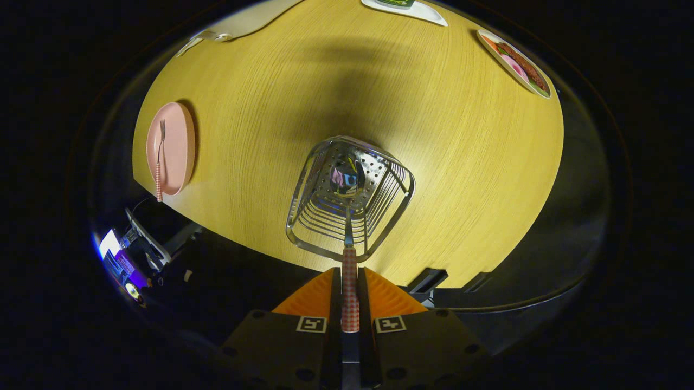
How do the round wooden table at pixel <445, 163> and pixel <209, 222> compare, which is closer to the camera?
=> the round wooden table at pixel <445, 163>
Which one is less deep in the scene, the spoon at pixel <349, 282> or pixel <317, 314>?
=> pixel <317, 314>
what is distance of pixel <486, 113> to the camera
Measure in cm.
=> approximately 14.8 centimetres
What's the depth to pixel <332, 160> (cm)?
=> approximately 19.5 centimetres
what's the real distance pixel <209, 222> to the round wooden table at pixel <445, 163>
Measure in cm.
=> approximately 44.3 centimetres
